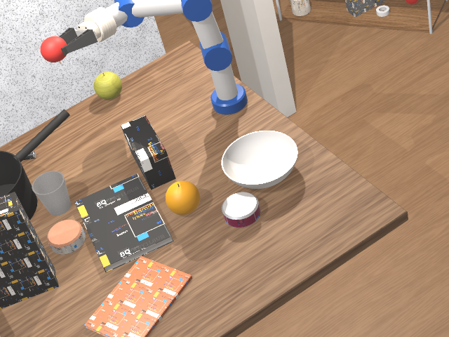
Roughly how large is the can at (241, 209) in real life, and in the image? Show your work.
Real span ≈ 8.3 cm
Edges: (223, 215), (258, 204)
Span in the image = sqrt((258 - 223)^2 + (215 - 204)^2) = 37 px
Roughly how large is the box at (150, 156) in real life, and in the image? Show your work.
Real span ≈ 18.1 cm
Edges: (132, 120), (164, 183)
Span in the image = sqrt((164 - 132)^2 + (183 - 120)^2) = 71 px
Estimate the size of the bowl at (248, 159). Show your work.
Real span ≈ 17.5 cm
Edges: (222, 159), (296, 159)
Span in the image = 296 - 222 = 74 px
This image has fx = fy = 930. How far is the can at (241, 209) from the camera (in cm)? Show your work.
Depth = focal length * real span / span in the image = 930 * 8.3 / 37 = 208.6 cm
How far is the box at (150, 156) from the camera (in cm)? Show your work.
Depth = focal length * real span / span in the image = 930 * 18.1 / 71 = 237.1 cm
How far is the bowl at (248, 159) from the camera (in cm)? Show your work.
Depth = focal length * real span / span in the image = 930 * 17.5 / 74 = 219.9 cm
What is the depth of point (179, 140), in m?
2.360
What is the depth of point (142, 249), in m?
2.089
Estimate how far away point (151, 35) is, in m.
2.899
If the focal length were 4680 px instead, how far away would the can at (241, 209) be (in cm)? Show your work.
Depth = focal length * real span / span in the image = 4680 * 8.3 / 37 = 1049.8 cm
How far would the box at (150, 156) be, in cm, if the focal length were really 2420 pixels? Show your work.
Depth = focal length * real span / span in the image = 2420 * 18.1 / 71 = 616.9 cm
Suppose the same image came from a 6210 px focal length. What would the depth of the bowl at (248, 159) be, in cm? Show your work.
Depth = focal length * real span / span in the image = 6210 * 17.5 / 74 = 1468.6 cm
